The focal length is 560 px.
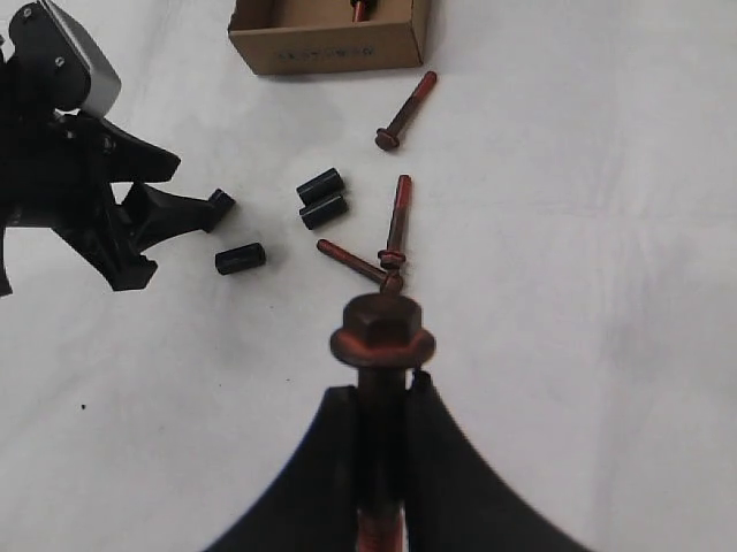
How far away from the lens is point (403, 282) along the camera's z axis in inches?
15.91

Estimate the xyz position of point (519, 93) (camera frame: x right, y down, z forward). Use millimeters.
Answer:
(113, -124, 442)

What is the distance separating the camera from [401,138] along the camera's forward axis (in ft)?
1.484

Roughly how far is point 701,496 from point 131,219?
37.0 cm

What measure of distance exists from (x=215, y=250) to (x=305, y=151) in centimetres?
10.9

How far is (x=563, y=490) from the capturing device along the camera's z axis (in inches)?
13.15

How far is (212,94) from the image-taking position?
1.692 feet

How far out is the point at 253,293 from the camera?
0.431 metres

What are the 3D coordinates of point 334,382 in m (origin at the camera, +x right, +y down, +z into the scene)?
(-0.027, 0.090, 0.390)

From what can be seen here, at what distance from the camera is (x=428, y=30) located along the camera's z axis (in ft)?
1.592

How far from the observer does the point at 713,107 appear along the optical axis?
1.311 feet

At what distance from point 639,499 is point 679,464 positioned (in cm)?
3.1

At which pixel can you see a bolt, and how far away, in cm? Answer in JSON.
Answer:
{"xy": [380, 334], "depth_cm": 10.0}

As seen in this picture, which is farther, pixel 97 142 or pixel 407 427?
pixel 97 142

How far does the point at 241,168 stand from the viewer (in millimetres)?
477

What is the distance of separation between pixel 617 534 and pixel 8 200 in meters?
0.361

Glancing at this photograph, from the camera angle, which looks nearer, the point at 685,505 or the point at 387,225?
the point at 685,505
